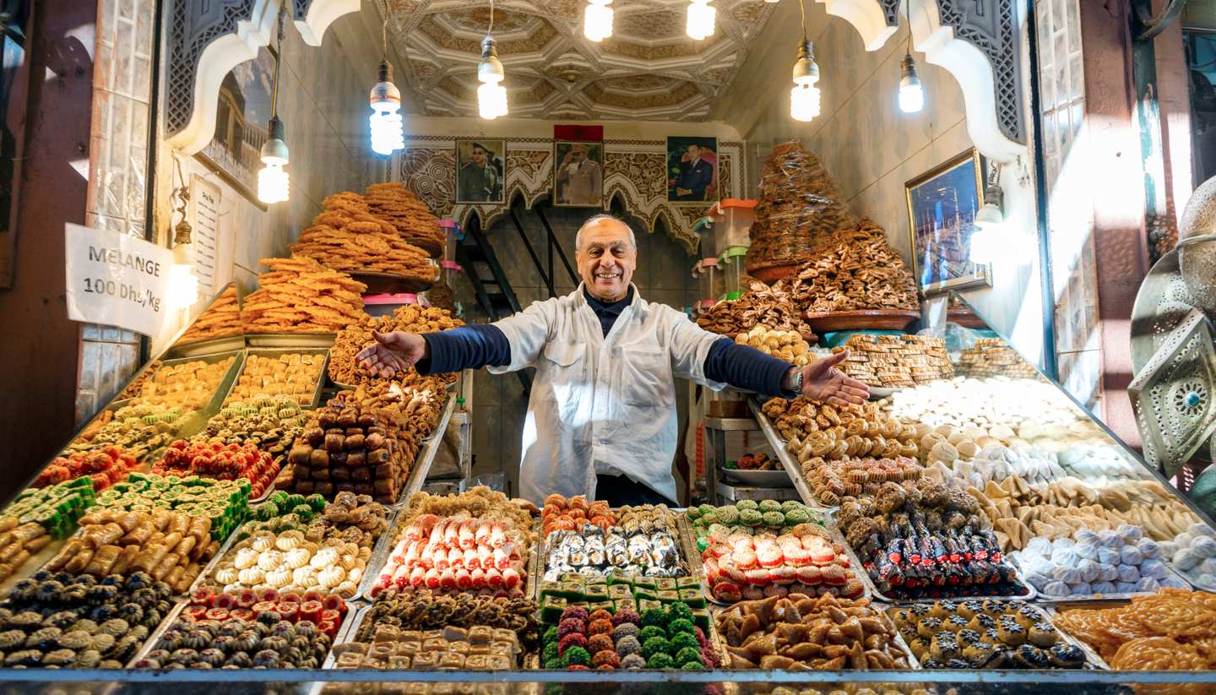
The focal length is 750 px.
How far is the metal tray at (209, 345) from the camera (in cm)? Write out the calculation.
Edges: (163, 355), (245, 345)
Actual size ≈ 33.4 cm
Size in the image = √((245 − 163)² + (355 − 345)²) = 83 px
Distance = focal length × actual size / size in the image = 750 × 33.4 / 83 = 301.8 cm
